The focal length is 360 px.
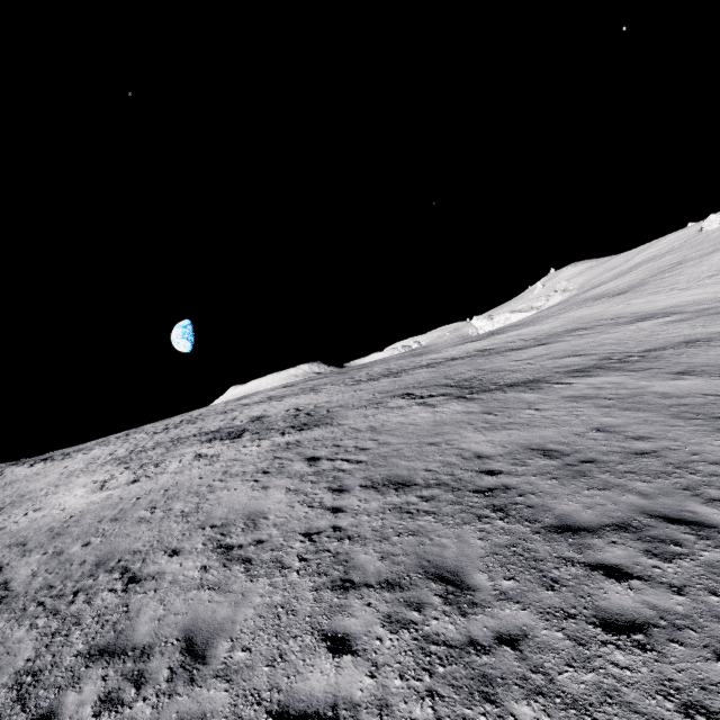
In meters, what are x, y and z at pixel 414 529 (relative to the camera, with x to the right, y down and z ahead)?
(1.14, 3.54, 7.53)

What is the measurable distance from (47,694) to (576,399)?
16246mm

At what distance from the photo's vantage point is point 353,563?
686 cm

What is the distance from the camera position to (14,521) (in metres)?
17.9

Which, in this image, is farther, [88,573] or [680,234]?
[680,234]

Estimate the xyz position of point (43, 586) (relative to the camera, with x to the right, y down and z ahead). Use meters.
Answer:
(-7.88, 5.64, 8.96)

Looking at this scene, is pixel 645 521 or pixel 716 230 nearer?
pixel 645 521

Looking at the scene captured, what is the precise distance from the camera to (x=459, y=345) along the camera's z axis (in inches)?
2025

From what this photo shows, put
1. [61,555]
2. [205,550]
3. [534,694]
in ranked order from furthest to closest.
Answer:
[61,555], [205,550], [534,694]

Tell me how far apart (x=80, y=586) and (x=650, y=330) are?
108 feet

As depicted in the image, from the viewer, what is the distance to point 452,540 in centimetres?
688

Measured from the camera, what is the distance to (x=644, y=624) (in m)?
4.41

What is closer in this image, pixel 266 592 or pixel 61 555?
pixel 266 592

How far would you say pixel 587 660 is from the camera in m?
4.11

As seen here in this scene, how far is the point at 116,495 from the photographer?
55.2 ft

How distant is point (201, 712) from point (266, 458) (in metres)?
11.5

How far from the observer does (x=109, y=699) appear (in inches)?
199

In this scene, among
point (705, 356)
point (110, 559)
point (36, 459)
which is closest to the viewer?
point (110, 559)

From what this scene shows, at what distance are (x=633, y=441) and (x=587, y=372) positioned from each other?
31.9 ft

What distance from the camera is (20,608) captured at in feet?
26.8

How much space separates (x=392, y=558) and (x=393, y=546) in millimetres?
381

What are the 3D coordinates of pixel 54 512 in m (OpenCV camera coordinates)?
(-14.62, 7.30, 17.23)

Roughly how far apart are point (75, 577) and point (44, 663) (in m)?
3.40
